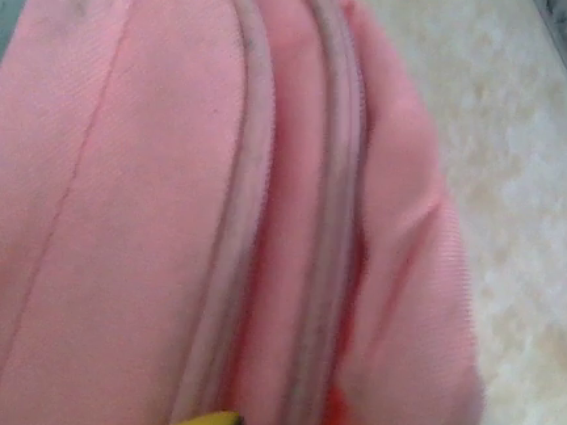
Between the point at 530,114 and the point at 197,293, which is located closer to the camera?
the point at 197,293

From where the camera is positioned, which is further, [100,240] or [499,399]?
[499,399]

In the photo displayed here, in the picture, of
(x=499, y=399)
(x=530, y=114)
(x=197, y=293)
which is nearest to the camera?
(x=197, y=293)

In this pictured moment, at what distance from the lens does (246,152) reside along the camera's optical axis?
0.123 m

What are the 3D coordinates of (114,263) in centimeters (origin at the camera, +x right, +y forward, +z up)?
(-4.0, 12.6, -1.2)

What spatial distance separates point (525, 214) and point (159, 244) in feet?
1.174

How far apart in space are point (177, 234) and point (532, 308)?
1.151 ft

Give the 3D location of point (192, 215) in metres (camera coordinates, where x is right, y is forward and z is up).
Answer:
(-0.021, 0.123, -0.001)

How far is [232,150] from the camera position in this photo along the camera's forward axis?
0.405 ft

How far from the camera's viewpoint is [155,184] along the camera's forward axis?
0.127 meters

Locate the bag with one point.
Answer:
(110, 263)

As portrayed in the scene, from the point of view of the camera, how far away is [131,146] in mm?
129

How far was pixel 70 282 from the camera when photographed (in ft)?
0.415

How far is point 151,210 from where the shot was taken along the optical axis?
0.126 metres

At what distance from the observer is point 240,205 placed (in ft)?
0.394

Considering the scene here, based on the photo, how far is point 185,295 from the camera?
0.120 metres
